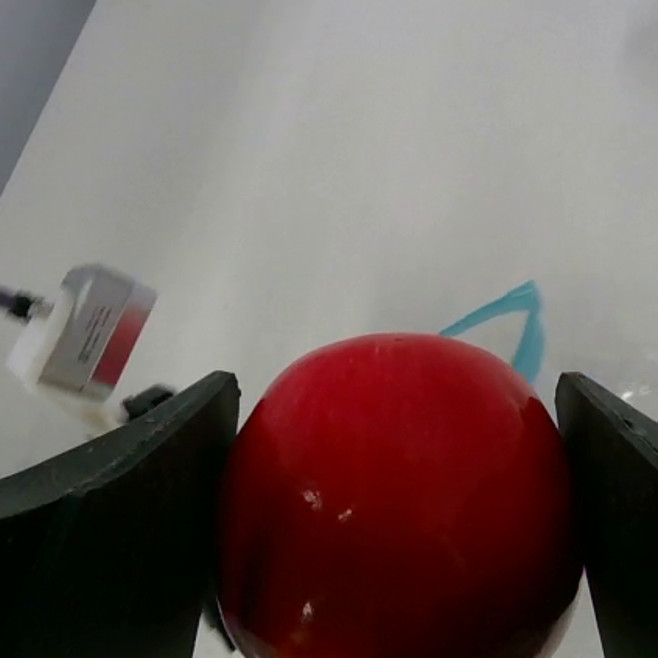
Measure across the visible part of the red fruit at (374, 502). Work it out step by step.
Physical size ≈ 6.7 cm
Edges: (221, 502), (570, 502)
Apparent size = 570 - 221 = 349 px
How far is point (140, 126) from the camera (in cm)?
62.6
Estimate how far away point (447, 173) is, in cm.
47.7
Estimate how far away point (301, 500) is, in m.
0.107
